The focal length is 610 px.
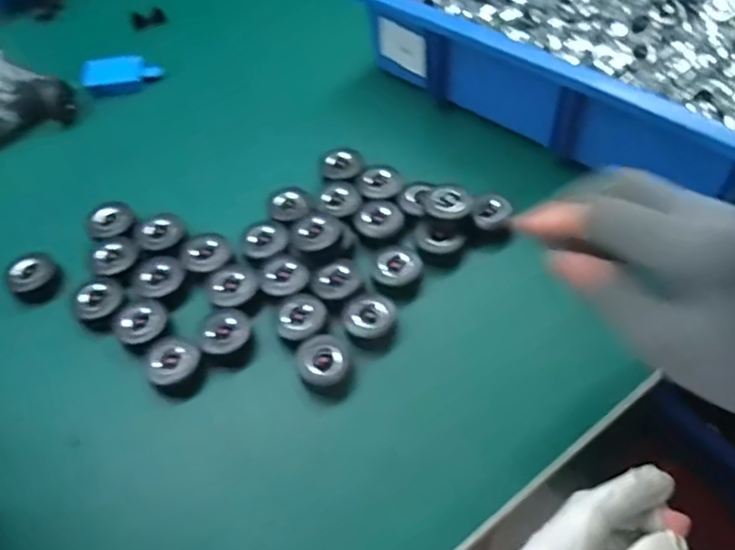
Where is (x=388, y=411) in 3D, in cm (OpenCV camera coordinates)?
(1.5, 9.7, 44.0)

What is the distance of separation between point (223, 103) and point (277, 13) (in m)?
0.129

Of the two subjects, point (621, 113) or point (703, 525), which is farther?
point (703, 525)

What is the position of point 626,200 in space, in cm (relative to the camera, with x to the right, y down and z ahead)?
(12.1, -3.5, 28.7)

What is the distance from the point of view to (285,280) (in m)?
0.445

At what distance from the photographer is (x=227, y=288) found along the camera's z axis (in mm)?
445

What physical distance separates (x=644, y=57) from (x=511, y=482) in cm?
34.6

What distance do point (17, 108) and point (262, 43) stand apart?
0.306 meters

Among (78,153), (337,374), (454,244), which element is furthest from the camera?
(78,153)

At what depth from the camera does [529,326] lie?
450 millimetres

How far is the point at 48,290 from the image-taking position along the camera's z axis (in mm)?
475

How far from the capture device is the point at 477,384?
44.8cm

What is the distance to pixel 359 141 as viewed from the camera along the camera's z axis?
2.510 ft

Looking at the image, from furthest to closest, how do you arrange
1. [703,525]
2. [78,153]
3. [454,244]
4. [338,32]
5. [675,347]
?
[338,32] → [78,153] → [703,525] → [454,244] → [675,347]

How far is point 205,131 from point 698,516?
681 mm

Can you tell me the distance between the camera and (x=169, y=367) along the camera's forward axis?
1.349ft

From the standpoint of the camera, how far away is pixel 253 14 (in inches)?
29.68

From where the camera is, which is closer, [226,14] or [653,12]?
[653,12]

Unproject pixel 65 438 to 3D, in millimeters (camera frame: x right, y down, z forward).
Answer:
(-201, 109, 410)

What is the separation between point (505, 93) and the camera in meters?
0.495

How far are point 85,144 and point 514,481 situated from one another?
57.0cm

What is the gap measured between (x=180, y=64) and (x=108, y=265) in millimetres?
371

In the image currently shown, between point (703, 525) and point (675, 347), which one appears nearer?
point (675, 347)
